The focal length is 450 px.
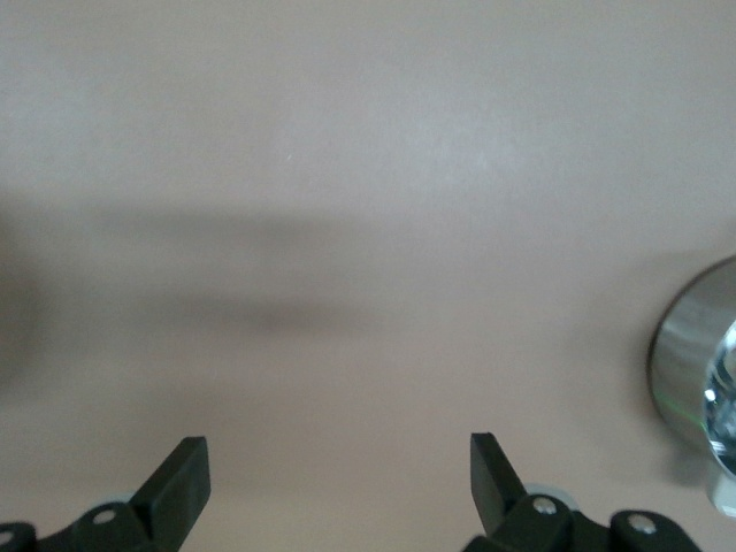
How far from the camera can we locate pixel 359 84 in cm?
41.1

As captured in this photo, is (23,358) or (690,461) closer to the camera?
(23,358)

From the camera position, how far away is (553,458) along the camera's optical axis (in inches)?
19.61

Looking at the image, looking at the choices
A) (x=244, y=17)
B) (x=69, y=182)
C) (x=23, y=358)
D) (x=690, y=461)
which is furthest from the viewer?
(x=690, y=461)

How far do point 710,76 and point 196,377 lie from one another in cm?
58.6

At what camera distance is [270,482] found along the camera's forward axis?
0.497 metres

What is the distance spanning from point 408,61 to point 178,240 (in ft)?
0.916

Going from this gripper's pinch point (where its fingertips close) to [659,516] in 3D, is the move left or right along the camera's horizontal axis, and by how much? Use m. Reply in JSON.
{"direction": "right", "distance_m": 0.074}

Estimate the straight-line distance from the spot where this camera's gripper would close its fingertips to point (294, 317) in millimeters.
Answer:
301

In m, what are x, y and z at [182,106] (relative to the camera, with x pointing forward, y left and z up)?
(0.412, 0.176, 0.160)

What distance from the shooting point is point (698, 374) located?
1.340 ft

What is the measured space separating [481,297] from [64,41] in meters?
0.458

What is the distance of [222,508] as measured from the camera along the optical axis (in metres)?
0.502

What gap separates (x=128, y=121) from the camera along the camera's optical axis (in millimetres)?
414

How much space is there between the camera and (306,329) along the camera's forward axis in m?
0.459

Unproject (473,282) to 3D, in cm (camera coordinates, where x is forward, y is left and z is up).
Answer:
(45.3, -10.4, -0.5)

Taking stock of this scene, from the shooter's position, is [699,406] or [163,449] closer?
[699,406]

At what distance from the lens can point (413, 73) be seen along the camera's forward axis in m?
0.410

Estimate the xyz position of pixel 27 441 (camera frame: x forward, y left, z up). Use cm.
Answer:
(47.9, 37.4, -17.7)

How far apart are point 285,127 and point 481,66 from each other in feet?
0.624

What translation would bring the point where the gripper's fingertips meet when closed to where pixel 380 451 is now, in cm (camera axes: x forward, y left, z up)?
(32.7, -2.1, -13.2)

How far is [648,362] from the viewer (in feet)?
1.560

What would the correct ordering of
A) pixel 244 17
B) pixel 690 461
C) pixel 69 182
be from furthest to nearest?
pixel 690 461, pixel 69 182, pixel 244 17

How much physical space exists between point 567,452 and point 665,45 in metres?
0.424

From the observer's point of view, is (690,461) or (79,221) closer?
(79,221)

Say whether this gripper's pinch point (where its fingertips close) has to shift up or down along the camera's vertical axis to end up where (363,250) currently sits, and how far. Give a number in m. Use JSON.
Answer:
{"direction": "up", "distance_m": 0.087}

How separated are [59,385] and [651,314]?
2.066 feet
